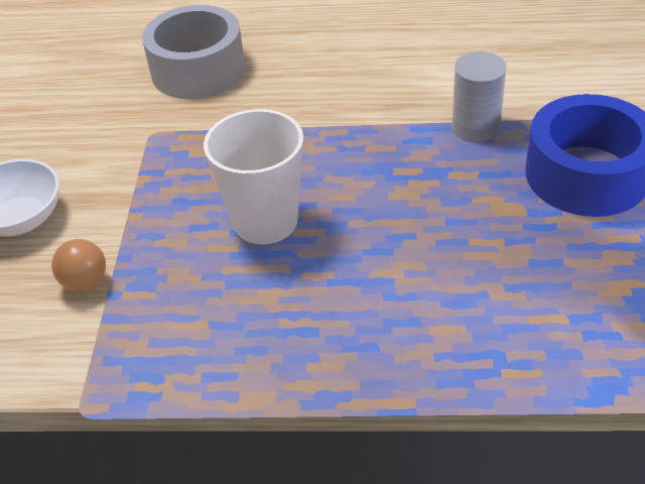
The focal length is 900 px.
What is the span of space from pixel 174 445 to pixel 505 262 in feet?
2.595

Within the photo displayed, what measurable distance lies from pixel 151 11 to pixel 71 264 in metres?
0.433

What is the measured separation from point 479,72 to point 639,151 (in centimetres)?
15.5

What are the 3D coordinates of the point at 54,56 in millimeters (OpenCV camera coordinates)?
(-293, -202, 980)

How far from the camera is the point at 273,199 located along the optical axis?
0.716 metres

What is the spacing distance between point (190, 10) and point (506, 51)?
13.09 inches

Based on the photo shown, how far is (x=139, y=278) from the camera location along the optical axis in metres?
0.741

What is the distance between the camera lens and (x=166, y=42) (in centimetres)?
94.4

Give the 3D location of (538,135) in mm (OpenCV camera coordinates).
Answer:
(184, -90, 762)

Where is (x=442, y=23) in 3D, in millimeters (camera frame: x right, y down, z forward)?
(131, -238, 977)

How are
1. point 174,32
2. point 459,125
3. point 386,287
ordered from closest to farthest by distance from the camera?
point 386,287, point 459,125, point 174,32

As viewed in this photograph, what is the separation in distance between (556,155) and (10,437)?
1010 millimetres

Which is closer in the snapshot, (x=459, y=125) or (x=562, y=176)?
(x=562, y=176)

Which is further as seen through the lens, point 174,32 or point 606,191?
point 174,32

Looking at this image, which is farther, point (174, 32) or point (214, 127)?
point (174, 32)

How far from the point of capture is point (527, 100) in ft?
2.869

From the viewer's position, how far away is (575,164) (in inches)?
28.87

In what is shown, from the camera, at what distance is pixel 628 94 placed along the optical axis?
87.1 centimetres

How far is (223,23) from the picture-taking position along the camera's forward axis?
3.052 ft

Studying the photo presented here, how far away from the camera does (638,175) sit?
0.734m

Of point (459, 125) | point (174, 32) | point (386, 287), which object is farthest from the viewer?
point (174, 32)

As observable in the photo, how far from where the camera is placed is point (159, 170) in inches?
32.87

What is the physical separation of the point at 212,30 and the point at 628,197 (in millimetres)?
463
